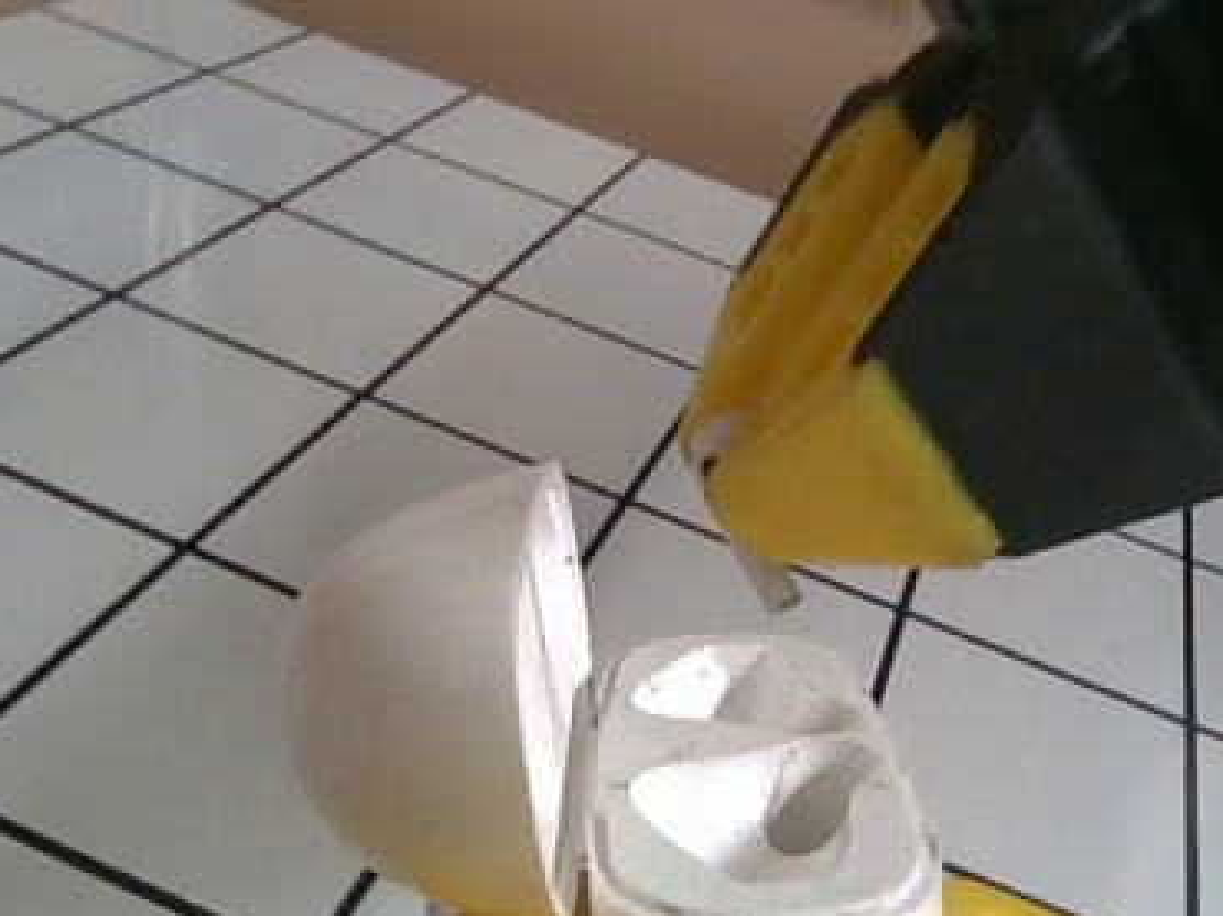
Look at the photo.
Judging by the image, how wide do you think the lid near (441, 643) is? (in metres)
0.016 m, roughly.
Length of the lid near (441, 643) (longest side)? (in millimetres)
It's about 23 mm long.
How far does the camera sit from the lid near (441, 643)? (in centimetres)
Roughly 6.9 cm.
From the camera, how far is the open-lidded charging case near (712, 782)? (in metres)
Depth: 0.081 m.
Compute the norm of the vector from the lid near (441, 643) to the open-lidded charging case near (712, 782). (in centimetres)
Just about 2.1 cm.
